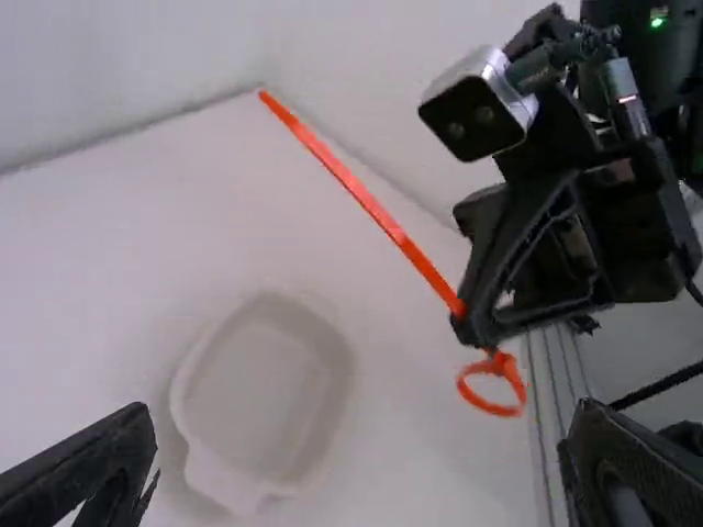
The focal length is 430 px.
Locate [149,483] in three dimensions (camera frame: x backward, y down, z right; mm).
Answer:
(-298, 152, -148)

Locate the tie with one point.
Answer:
(352, 187)

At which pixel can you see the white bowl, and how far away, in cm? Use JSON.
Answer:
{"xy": [265, 396], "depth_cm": 39.7}

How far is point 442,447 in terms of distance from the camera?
0.482m

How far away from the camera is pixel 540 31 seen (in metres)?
0.183

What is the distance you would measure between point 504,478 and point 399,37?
0.730 metres

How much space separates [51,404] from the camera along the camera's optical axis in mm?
299

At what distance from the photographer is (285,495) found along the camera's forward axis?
11.98 inches

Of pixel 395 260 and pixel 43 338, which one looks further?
pixel 395 260

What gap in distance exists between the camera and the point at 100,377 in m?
0.329

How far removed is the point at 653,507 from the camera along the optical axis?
0.231ft

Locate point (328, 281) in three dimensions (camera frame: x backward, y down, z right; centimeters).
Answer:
(-57.1, 1.9, -4.2)

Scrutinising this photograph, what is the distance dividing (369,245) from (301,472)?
0.403 m

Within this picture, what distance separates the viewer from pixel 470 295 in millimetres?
173

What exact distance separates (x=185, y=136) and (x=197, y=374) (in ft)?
1.294

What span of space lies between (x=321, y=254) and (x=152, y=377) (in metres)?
0.298

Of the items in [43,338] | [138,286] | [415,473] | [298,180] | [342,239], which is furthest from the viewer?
[298,180]

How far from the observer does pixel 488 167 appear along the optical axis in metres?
0.850

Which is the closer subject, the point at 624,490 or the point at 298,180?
the point at 624,490
